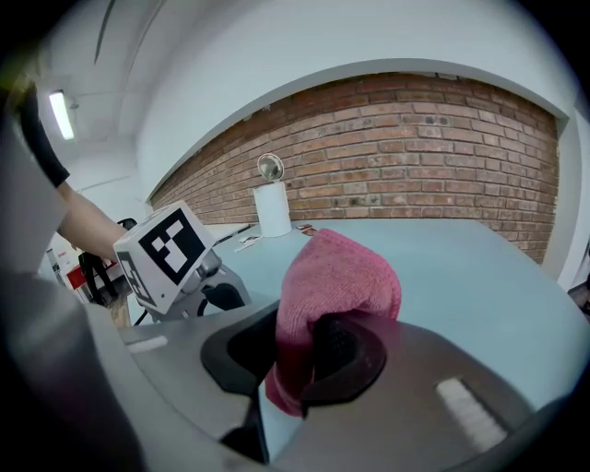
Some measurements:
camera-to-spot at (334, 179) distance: 0.63 metres
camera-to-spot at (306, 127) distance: 0.59 metres
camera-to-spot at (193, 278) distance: 0.12 metres
